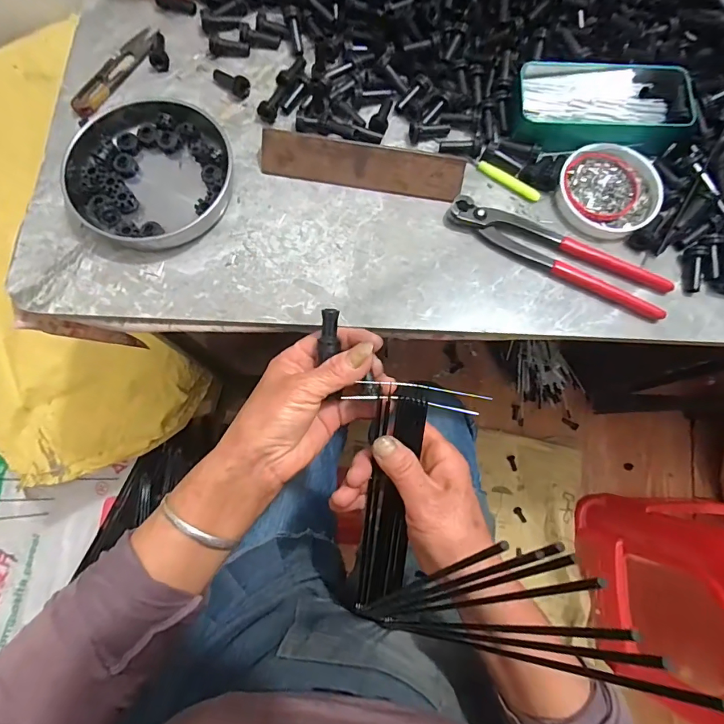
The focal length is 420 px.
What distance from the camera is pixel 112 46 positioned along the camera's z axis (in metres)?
0.440

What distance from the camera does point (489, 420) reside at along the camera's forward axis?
1.146m

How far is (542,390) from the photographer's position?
1.127 meters

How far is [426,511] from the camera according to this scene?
282mm

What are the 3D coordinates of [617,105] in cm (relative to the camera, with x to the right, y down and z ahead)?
(24.0, -24.0, 39.6)

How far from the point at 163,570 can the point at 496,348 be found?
41.73 inches

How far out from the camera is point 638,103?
398 mm

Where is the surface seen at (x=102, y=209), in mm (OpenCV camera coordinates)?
(-228, -134, 371)

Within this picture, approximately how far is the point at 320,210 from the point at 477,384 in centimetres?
88.8

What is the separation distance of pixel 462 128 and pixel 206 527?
0.413 m

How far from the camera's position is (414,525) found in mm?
284

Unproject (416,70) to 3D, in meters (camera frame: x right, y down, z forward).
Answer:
(0.053, -0.282, 0.410)

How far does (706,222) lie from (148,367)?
32.52 inches

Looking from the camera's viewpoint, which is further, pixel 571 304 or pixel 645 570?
pixel 645 570

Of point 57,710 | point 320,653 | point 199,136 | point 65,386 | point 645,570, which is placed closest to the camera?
point 57,710

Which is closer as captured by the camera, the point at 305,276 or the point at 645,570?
the point at 305,276

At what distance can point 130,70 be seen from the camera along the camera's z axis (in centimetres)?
42.6

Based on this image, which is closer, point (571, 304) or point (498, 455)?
point (571, 304)

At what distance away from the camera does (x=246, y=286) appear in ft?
1.202

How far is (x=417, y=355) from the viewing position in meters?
1.174

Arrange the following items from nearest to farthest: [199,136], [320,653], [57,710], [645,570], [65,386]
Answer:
[57,710] → [320,653] → [199,136] → [65,386] → [645,570]

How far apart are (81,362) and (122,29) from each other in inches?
21.64

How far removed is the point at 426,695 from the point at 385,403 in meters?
0.240
